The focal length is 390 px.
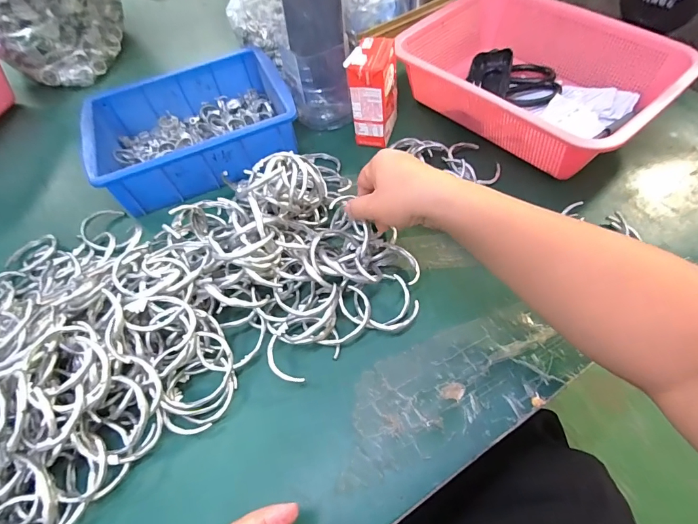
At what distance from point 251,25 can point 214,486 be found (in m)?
0.554

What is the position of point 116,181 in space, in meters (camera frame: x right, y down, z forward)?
(-0.256, -0.088, 0.429)

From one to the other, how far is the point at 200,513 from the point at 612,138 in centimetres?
48.8

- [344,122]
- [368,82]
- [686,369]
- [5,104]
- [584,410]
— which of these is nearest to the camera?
[686,369]

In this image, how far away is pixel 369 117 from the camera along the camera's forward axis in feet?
1.542

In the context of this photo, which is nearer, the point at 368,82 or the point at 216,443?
the point at 216,443

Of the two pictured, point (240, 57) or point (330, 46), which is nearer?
point (330, 46)

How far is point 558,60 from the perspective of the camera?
529 millimetres

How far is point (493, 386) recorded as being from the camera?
0.329m

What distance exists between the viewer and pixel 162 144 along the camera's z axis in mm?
507

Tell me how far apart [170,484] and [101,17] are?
736mm

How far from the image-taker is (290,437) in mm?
323

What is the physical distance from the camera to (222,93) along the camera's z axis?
55.9 cm

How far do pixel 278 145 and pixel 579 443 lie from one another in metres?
0.959

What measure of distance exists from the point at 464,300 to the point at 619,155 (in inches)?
10.35

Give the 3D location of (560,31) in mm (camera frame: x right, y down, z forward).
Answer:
(280, -306, 509)

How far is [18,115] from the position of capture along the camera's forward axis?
25.26 inches

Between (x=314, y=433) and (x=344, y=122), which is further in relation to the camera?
(x=344, y=122)

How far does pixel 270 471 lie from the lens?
0.312 metres

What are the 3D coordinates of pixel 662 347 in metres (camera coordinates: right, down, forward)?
(0.190, 0.052, 0.233)

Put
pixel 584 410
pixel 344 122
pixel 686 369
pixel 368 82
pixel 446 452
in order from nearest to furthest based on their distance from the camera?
pixel 686 369
pixel 446 452
pixel 368 82
pixel 344 122
pixel 584 410

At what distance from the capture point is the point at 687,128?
1.518 ft

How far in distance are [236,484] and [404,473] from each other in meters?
0.134
